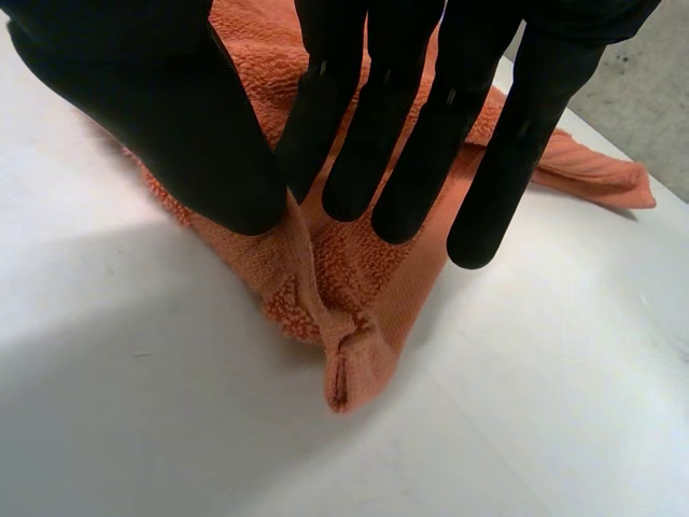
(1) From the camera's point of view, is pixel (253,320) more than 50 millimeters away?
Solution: yes
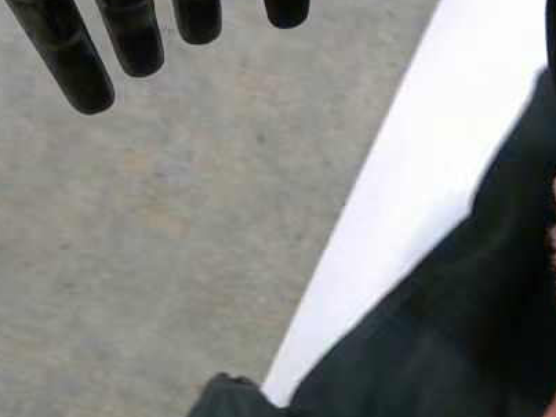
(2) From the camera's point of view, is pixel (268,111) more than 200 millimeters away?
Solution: yes
